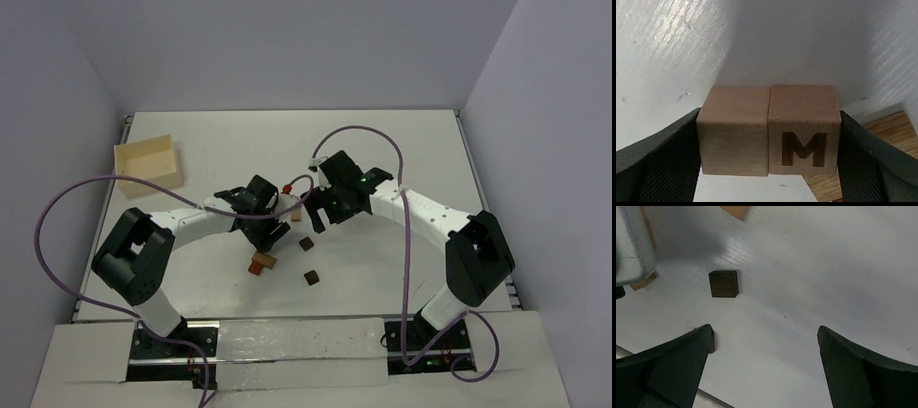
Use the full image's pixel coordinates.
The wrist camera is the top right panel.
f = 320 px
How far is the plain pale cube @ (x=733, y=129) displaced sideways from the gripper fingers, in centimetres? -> left 1.3 centimetres
